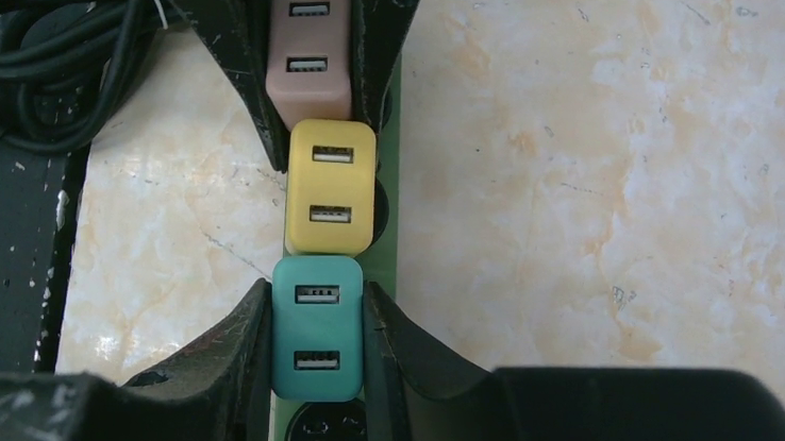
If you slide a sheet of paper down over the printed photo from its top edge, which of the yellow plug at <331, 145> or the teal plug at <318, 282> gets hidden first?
The yellow plug
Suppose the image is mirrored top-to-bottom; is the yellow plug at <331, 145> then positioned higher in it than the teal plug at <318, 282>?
No
